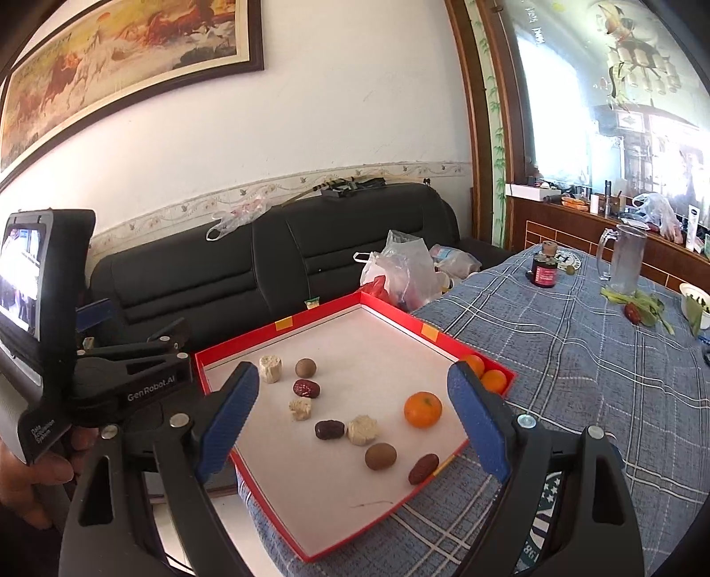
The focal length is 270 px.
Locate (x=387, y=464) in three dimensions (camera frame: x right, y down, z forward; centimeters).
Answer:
(2.8, 13.5, 18.5)

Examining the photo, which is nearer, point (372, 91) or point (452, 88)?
point (372, 91)

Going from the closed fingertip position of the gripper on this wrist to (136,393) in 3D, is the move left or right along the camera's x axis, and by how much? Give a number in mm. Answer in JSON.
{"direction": "left", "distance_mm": 112}

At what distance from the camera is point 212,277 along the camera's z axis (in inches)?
38.17

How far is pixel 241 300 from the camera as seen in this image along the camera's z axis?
39.48 inches

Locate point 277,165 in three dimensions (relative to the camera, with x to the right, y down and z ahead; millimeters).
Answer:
(-356, -611, 1176)

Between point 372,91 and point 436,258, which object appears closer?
point 436,258

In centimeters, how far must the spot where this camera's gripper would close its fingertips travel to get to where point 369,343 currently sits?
22.3

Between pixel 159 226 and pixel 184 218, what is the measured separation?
13.5 centimetres

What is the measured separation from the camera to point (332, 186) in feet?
4.125

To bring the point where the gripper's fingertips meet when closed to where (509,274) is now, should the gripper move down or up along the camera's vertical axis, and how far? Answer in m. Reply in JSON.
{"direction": "up", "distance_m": 0.074}

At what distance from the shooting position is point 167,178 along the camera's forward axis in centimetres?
97.6

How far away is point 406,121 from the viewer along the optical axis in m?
1.337

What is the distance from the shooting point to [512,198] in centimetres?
116.1

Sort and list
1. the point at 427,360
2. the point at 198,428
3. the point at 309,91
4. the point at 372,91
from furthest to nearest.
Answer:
the point at 372,91, the point at 309,91, the point at 427,360, the point at 198,428

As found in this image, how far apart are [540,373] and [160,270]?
1.194 m

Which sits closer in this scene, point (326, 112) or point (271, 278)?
point (271, 278)

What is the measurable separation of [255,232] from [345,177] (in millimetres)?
582

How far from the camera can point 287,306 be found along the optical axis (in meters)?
1.049

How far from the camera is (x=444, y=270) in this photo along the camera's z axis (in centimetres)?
105.9

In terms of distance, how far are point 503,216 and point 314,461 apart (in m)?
1.627

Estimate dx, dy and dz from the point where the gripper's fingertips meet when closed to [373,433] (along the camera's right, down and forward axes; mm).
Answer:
(18, 84, 84)

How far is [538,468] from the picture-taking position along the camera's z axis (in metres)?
0.048

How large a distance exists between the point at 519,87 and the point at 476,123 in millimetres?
371

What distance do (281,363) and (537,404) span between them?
0.988 feet

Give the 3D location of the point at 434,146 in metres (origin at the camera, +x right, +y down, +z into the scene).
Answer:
(0.510, -0.903, 1.456)

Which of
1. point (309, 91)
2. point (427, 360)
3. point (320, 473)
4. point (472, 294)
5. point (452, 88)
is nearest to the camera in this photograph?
point (320, 473)
